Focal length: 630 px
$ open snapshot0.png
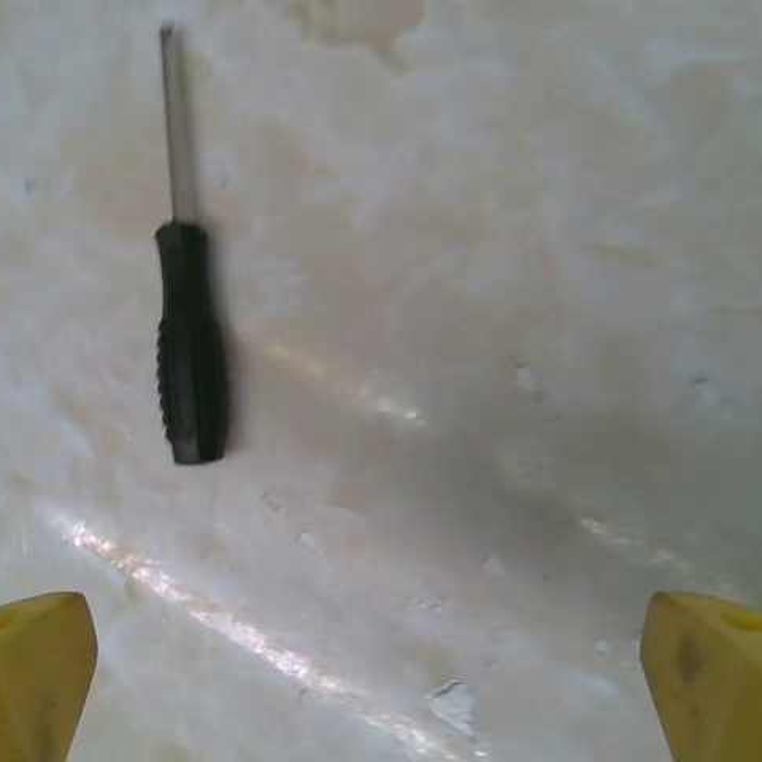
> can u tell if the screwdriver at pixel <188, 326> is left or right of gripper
Compared with the jaws, the screwdriver at pixel <188, 326> is off to the left.
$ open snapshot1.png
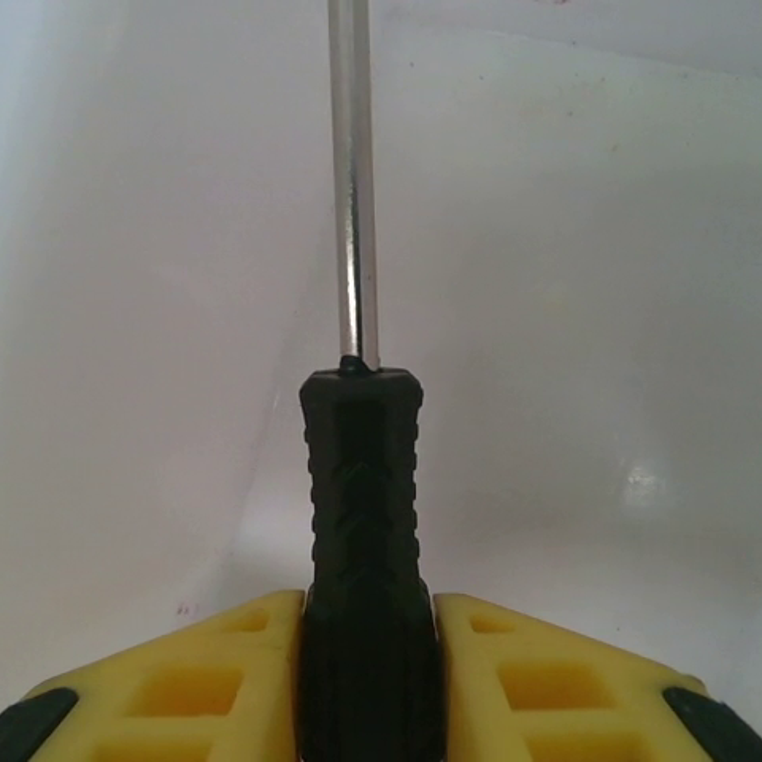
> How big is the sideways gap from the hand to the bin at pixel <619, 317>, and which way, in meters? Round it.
Compared with the fingertips, the bin at pixel <619, 317> sits off to the side by 0.05m right.
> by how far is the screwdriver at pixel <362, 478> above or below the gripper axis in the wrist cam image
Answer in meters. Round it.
On the wrist cam picture, the screwdriver at pixel <362, 478> is away from where the fingers aim, vertically, by 0.03m up.
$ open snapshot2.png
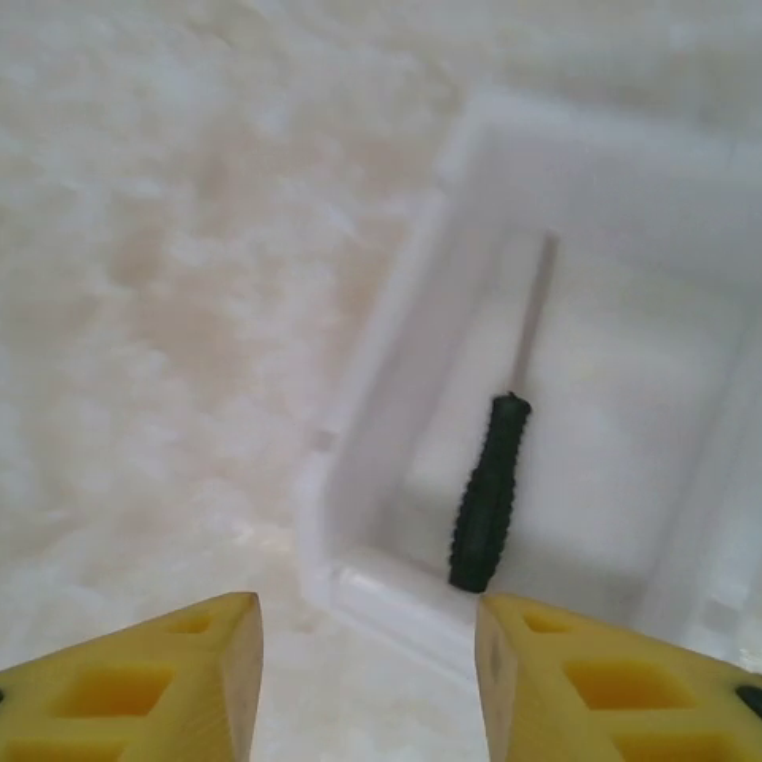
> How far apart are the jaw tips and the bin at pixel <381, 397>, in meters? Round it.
The distance from the fingertips to the bin at pixel <381, 397> is 0.11m.
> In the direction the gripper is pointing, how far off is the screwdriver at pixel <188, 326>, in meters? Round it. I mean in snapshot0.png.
Depth-wise, along the approach, the screwdriver at pixel <188, 326> lies in front of the fingers by 0.11m.
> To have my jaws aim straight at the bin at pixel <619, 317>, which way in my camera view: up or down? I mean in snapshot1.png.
From the wrist cam's viewpoint, getting the tool on the bin at pixel <619, 317> means going up.
